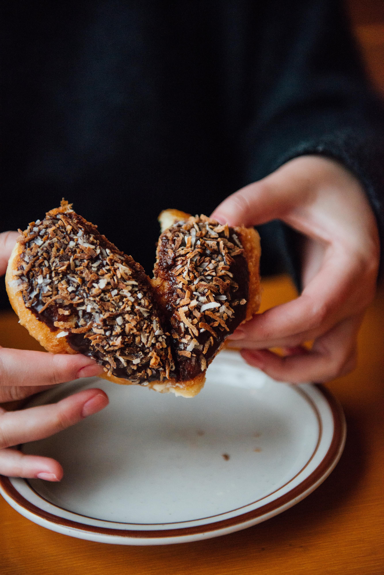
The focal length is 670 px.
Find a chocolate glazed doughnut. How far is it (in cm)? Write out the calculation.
Position in the image: (133, 303)
Opposite edges: (7, 284), (257, 307)
Size in the image = sqrt((257 - 7)^2 + (307 - 284)^2) = 251 px
True size ≈ 11.0 cm
Distance = focal length * true size / size in the image = 670 * 11.0 / 251 = 29.4 cm
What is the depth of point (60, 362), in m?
0.294
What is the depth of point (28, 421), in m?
0.320
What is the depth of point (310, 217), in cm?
38.6
